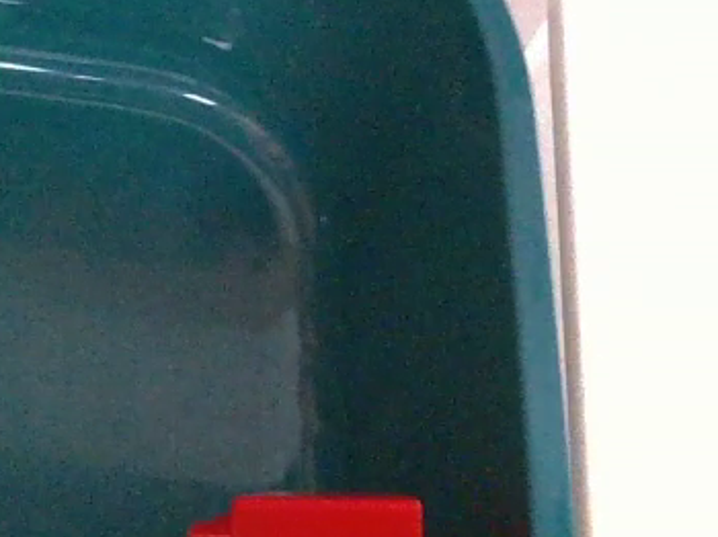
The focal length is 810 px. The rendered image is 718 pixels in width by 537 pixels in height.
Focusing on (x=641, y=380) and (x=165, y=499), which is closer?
(x=165, y=499)

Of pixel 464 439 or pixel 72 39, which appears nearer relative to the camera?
pixel 464 439

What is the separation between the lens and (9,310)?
14.4 cm

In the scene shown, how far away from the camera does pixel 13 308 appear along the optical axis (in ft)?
0.472

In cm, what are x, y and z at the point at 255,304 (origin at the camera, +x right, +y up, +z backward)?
(-2.0, -0.7, -15.3)

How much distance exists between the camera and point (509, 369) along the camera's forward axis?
0.103m

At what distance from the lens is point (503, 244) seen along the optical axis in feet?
0.354

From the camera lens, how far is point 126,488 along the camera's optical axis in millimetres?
138

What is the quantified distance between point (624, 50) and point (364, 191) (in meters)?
0.080

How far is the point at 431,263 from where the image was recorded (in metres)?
0.127

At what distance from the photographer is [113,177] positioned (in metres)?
0.155

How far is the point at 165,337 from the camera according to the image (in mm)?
147

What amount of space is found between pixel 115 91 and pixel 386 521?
11.6 centimetres

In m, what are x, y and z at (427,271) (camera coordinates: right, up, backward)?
(0.010, -0.001, -0.128)

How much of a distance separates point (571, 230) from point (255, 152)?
0.071 m

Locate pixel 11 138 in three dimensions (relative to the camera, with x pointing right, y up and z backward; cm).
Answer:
(-6.7, 2.5, -15.2)

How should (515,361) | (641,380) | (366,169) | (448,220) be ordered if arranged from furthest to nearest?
(641,380) > (366,169) > (448,220) > (515,361)

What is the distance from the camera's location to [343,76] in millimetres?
149

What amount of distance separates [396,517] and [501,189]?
53 millimetres

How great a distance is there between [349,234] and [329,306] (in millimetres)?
14

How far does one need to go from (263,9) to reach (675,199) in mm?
105

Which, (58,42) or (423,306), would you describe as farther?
(58,42)

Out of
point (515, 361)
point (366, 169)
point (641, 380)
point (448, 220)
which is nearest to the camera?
point (515, 361)
